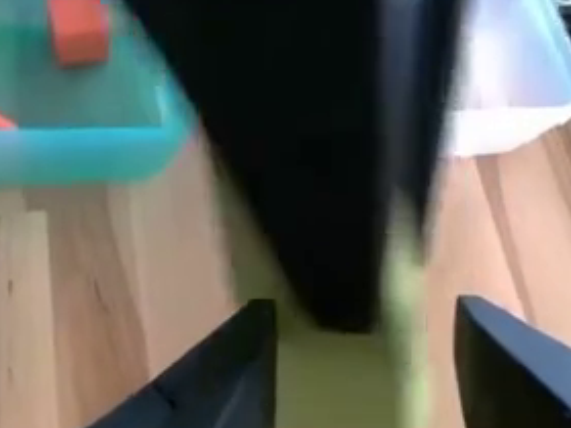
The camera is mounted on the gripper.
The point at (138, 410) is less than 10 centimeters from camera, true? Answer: Yes
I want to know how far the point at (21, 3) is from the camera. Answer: Roughly 39.4 centimeters.
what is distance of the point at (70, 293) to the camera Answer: Close to 34.6 centimeters.
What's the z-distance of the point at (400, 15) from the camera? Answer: Approximately 7.4 centimeters.
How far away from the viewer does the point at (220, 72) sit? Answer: About 8.3 centimeters from the camera.
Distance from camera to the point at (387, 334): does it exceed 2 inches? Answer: Yes
